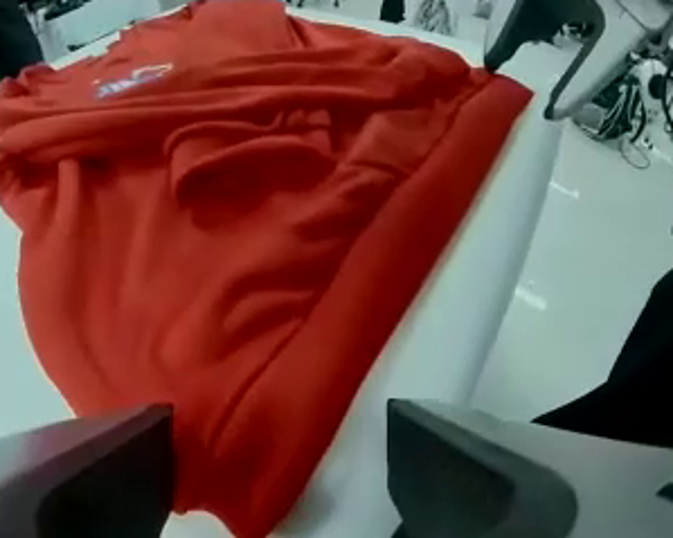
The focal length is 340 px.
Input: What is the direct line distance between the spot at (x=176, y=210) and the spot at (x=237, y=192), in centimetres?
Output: 2.7 centimetres
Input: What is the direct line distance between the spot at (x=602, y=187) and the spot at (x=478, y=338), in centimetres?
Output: 189.7 centimetres
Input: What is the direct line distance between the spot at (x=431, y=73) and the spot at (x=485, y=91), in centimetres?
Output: 4.8 centimetres
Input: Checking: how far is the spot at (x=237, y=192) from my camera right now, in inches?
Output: 5.4 inches
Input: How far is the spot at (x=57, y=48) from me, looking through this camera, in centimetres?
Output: 123.9 centimetres
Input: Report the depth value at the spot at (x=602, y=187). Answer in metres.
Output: 1.492 metres
